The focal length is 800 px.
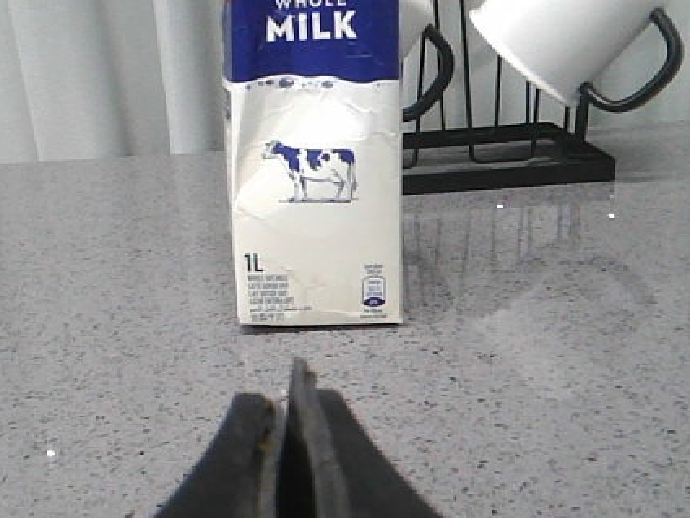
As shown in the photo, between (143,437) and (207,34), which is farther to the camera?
(207,34)

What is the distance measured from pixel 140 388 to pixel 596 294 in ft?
0.717

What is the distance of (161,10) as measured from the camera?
66.0cm

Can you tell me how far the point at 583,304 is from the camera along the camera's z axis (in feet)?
1.263

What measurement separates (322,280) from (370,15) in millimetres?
112

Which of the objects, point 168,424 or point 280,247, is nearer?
point 168,424

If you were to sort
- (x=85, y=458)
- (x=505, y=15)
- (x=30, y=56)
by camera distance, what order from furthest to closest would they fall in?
(x=30, y=56) → (x=505, y=15) → (x=85, y=458)

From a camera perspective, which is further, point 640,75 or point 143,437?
point 640,75

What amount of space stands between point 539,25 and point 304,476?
1.508 ft

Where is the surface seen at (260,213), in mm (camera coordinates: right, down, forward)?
(-36, -19, 340)

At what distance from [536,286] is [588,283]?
2.5 centimetres

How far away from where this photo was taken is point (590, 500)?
25.3 centimetres

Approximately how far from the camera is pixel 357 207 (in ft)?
1.114

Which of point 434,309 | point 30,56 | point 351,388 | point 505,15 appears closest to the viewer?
point 351,388

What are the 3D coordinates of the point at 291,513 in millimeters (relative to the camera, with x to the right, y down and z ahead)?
(-7, 35, 108)

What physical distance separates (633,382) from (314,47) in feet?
0.588

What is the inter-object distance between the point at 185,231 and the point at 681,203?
0.309 meters

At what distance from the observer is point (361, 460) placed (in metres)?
0.090

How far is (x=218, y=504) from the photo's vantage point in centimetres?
8.0

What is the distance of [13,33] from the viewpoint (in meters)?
0.657

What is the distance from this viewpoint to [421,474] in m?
0.265

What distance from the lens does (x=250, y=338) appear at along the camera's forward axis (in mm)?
359

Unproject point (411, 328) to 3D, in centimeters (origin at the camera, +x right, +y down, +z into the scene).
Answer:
(3.0, 3.2, 36.5)
